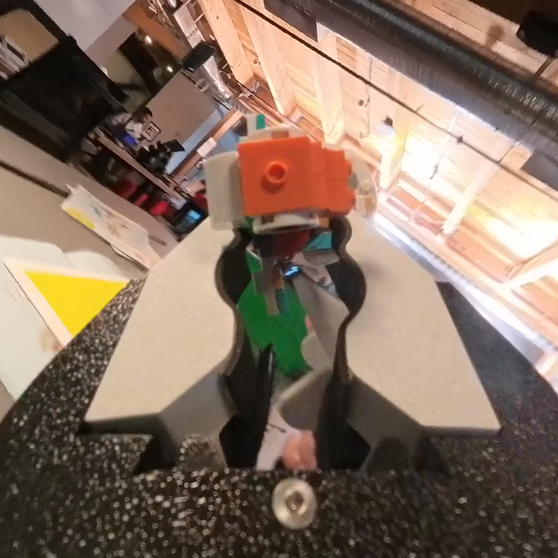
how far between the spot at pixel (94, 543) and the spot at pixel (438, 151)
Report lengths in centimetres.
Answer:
542.1 cm
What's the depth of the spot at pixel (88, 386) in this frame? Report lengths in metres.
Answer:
0.072 m
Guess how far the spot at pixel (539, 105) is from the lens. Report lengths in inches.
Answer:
84.4 in
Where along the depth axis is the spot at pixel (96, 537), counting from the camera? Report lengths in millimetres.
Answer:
51 mm
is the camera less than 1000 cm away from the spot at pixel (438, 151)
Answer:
yes
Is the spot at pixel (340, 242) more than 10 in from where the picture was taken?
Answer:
no
